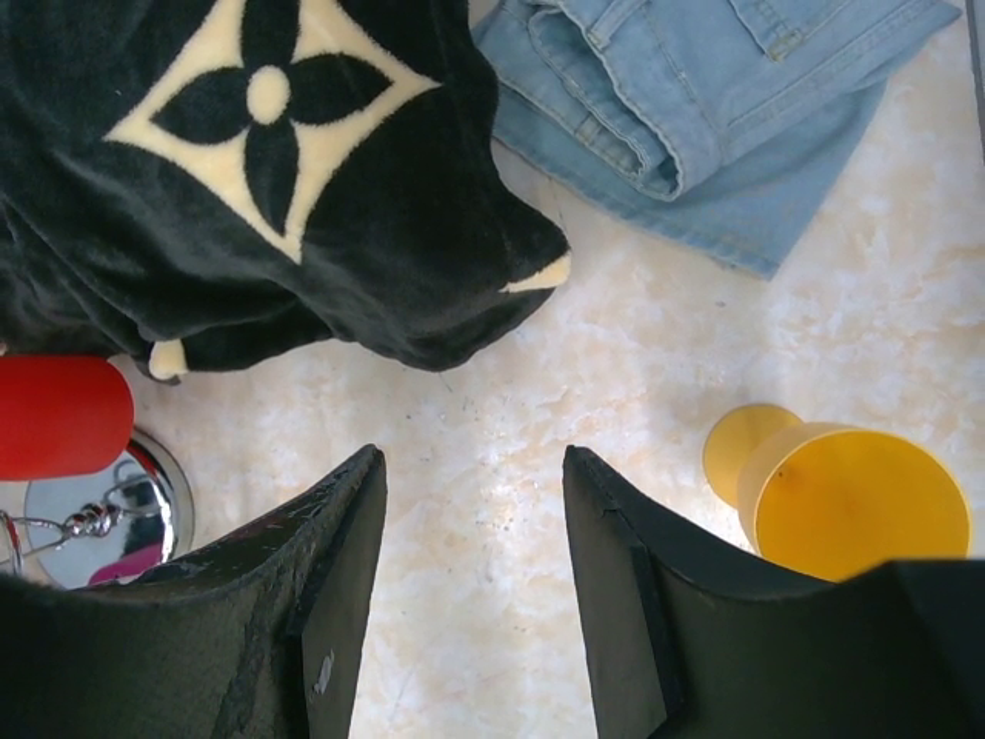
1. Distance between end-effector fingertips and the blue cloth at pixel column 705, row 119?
about 0.32 metres
